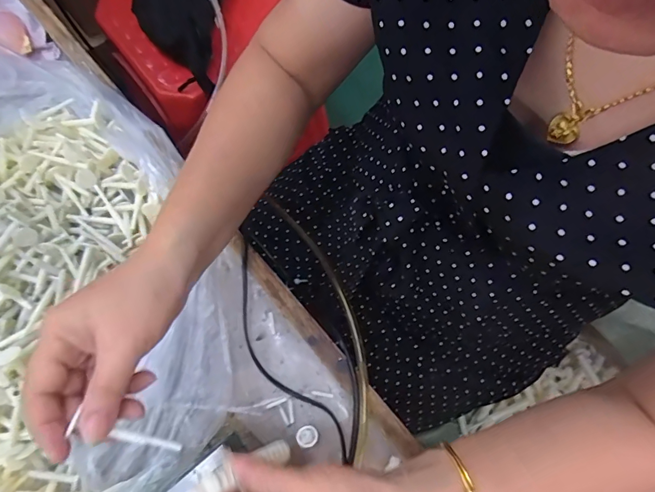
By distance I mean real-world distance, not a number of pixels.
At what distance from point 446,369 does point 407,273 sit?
158 mm

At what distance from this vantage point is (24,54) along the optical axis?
461 mm

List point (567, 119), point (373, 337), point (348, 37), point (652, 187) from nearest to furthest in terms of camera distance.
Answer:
point (652, 187)
point (567, 119)
point (348, 37)
point (373, 337)

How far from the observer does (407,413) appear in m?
0.491

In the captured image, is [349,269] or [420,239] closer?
[420,239]

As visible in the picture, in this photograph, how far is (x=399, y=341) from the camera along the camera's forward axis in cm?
48.3

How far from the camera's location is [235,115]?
331mm

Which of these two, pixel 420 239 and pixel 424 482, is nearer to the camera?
pixel 424 482

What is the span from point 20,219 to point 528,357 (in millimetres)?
529

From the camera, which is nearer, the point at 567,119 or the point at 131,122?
the point at 567,119

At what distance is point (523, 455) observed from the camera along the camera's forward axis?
0.292m

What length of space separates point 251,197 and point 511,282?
221mm

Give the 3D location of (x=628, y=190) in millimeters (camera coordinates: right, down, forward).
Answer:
(144, -27, 200)

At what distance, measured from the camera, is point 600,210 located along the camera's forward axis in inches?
8.09

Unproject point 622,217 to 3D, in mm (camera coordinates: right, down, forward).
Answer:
(143, -14, 203)

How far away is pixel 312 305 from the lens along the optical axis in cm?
56.9

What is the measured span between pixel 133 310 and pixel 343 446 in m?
0.238

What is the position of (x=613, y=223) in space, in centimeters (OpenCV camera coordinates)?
(13.9, -1.1, 20.3)

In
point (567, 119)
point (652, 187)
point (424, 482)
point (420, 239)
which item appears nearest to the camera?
point (652, 187)

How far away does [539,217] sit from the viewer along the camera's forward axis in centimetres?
21.0

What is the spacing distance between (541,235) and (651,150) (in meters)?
0.059

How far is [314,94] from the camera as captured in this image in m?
0.372

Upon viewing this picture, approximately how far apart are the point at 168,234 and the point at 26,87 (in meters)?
0.314
